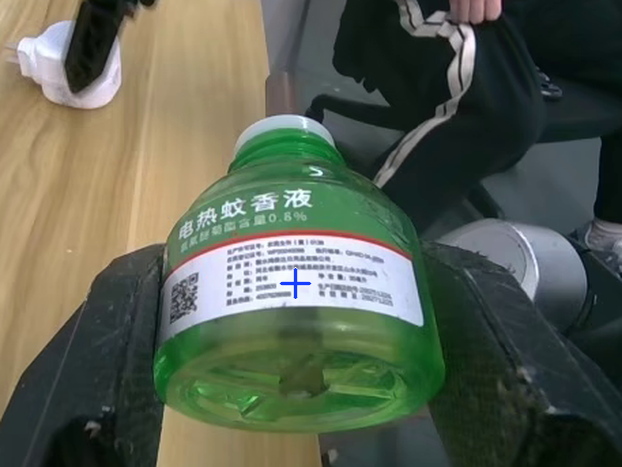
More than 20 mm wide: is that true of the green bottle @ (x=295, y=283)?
yes
